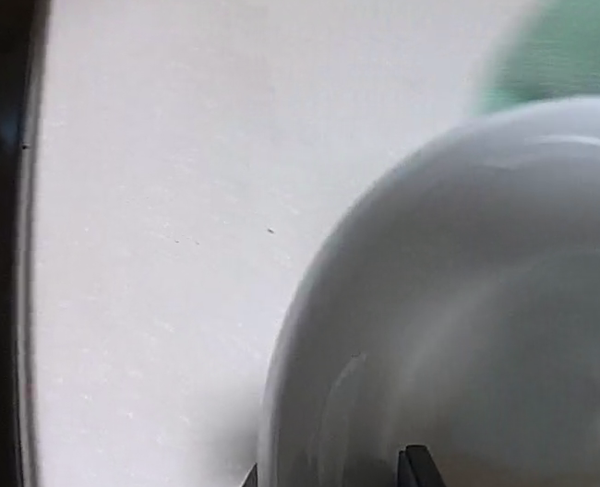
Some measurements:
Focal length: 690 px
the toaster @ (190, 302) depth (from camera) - no toaster visible
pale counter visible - Y
